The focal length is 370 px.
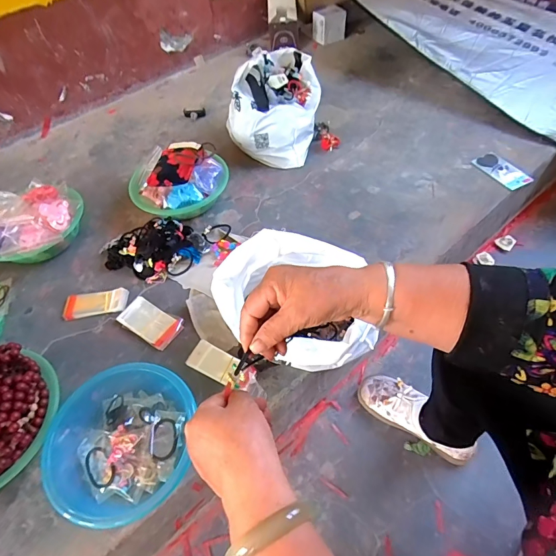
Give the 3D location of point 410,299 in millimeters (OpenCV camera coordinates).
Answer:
(115, 19, 326)

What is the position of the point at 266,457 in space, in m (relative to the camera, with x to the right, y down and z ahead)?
(-0.008, 0.136, 0.284)

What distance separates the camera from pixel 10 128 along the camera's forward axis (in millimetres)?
1193

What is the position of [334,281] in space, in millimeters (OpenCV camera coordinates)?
(50, 3, 331)

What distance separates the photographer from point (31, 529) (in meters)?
0.56

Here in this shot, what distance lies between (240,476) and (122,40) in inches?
58.11

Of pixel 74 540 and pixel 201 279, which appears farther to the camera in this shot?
pixel 201 279

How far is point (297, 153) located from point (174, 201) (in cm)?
37.1

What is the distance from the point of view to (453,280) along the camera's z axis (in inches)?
13.06

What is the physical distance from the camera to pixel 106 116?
4.336 ft

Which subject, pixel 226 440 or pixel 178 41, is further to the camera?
pixel 178 41

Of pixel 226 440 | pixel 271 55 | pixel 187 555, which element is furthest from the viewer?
pixel 271 55

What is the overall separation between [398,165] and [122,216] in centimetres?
74.0

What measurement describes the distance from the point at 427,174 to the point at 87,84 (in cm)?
115.4

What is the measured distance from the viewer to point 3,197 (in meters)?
0.90

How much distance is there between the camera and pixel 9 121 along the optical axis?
1.18m

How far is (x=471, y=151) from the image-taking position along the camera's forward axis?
1.02 metres

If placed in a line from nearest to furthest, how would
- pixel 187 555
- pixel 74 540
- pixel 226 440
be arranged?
pixel 226 440 → pixel 74 540 → pixel 187 555

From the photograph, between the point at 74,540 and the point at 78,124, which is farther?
the point at 78,124

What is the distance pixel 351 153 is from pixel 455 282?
81.6 centimetres

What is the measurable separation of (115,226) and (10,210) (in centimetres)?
22.7

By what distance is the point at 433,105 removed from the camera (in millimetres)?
1172

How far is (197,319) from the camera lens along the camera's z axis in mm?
759
